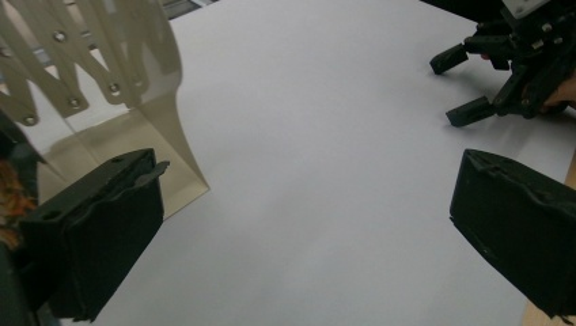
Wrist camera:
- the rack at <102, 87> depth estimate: 11 inches
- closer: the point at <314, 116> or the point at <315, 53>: the point at <314, 116>
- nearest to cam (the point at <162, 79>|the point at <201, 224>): the point at <162, 79>
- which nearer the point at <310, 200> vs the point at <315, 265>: the point at <315, 265>
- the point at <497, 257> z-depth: 3 inches
